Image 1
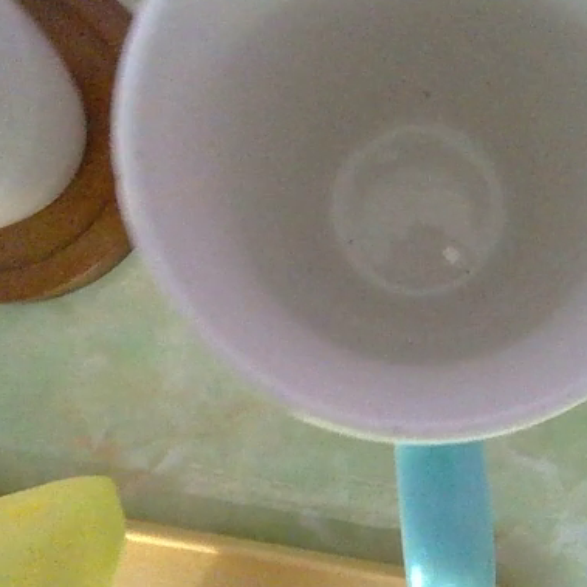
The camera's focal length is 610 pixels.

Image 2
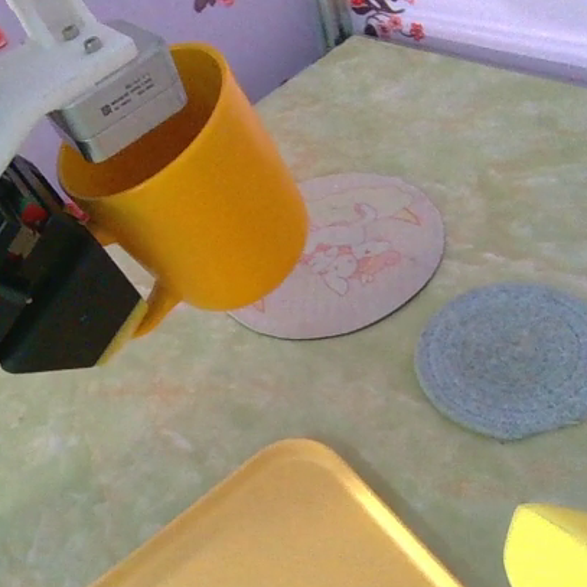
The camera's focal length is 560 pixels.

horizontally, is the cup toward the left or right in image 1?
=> Right
